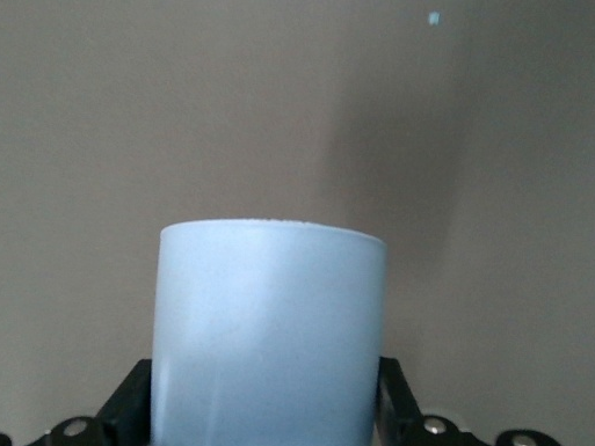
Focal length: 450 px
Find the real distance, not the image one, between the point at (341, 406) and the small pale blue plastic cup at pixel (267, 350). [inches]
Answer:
1.0 inches.
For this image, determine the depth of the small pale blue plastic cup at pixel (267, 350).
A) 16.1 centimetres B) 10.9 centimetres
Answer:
B
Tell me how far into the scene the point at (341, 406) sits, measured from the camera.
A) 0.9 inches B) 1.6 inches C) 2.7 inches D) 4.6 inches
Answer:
D
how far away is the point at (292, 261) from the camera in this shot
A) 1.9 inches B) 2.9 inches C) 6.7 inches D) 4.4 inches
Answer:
D
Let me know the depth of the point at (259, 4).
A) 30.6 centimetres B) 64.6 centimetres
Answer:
A
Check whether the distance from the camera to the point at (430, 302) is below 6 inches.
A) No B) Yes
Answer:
A
